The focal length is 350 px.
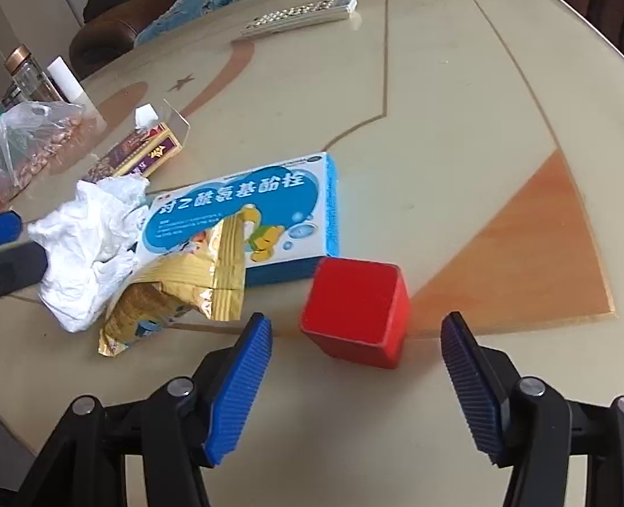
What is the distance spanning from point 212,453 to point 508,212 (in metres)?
0.150

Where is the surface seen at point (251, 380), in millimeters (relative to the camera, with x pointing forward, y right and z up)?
(102, -19, -39)

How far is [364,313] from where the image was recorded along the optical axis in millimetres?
109

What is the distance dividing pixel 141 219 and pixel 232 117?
129 mm

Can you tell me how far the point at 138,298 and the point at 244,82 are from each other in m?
0.246

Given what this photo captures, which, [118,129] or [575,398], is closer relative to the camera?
[575,398]

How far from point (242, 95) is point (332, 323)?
0.819 feet

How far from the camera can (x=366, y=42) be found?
0.278 metres

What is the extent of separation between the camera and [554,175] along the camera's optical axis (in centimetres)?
14.3

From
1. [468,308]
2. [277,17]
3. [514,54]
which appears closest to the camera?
[468,308]

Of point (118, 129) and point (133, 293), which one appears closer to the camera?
point (133, 293)

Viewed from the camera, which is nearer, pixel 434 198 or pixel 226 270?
pixel 226 270

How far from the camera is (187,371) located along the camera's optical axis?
0.156 m

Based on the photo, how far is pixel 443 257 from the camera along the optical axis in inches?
5.65

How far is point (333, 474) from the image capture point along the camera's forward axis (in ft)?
0.366

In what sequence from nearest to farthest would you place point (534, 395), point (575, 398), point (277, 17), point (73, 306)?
point (534, 395) < point (575, 398) < point (73, 306) < point (277, 17)

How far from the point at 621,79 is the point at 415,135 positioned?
0.180 meters

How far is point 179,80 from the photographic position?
38.3 centimetres

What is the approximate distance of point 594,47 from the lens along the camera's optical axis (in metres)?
0.186

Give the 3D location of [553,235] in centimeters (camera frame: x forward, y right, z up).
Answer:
(12.8, 10.6, 0.7)

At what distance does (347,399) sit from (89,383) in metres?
0.159

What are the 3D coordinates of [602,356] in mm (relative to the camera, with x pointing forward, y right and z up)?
(95, 108, -42)

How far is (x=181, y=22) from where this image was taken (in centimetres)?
99.1
